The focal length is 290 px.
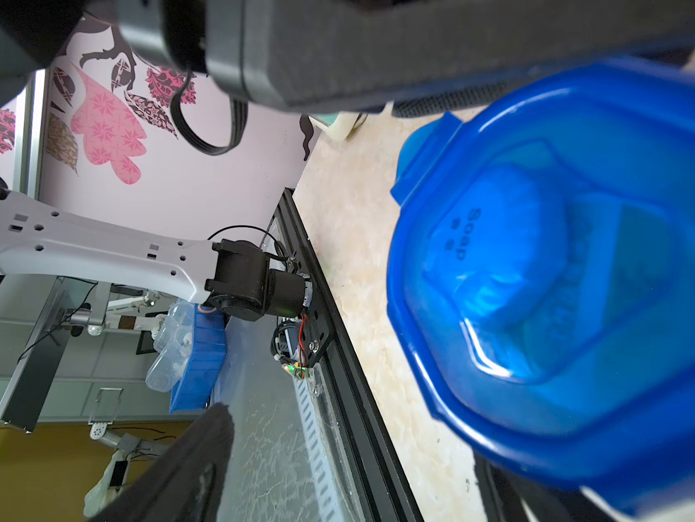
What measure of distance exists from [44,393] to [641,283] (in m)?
1.04

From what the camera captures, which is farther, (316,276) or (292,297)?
(316,276)

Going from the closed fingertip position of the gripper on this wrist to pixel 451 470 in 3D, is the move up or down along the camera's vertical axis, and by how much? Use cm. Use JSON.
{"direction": "down", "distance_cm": 9.8}

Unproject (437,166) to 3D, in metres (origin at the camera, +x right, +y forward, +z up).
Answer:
(0.029, 0.093, 0.029)

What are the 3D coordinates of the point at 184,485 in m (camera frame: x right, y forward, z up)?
(-0.039, 0.071, -0.050)

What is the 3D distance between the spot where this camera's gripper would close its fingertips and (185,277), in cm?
30.9

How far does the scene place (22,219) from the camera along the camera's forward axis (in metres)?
0.27

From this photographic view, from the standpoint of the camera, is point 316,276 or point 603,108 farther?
point 316,276

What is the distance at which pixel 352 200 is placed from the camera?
0.43 metres

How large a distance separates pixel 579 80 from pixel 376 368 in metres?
0.29

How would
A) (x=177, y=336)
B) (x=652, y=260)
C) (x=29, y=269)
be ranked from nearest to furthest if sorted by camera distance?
1. (x=652, y=260)
2. (x=29, y=269)
3. (x=177, y=336)

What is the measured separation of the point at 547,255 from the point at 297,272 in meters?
0.45

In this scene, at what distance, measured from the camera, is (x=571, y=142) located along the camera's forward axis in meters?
0.06

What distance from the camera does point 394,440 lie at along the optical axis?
0.27m

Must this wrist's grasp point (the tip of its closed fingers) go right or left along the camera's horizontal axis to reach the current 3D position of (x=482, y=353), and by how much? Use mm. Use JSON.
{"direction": "right", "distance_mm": 33}

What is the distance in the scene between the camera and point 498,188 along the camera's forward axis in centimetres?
7.6

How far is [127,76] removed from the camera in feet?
1.65

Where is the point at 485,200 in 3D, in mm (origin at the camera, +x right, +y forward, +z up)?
(37, 78, 15)

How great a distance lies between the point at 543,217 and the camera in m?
0.07

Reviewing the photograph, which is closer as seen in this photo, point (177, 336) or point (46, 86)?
point (46, 86)

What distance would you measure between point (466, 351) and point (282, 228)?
1.957 feet

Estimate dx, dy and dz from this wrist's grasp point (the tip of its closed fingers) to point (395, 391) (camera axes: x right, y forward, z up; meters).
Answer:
(0.045, 0.187, -0.068)

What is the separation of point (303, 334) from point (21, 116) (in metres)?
0.56

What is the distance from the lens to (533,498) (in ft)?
0.21

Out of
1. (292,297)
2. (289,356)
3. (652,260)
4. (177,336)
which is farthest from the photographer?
(177,336)

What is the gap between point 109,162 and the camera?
22.25 inches

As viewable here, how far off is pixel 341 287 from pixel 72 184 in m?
0.58
